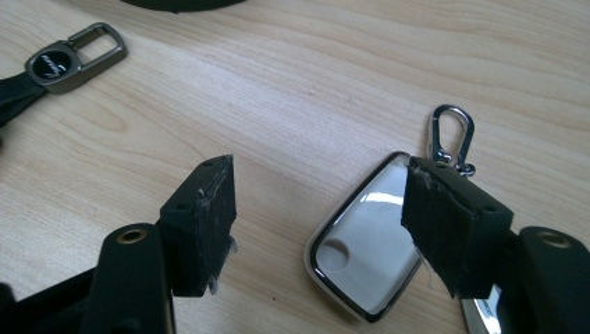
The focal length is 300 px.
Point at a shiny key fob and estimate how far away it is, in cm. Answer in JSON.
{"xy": [361, 253], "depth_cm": 12.5}
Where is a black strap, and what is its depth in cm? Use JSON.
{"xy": [21, 91], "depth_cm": 13.3}
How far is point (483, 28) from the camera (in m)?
0.173
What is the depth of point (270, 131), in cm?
14.7
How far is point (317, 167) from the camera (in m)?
0.144
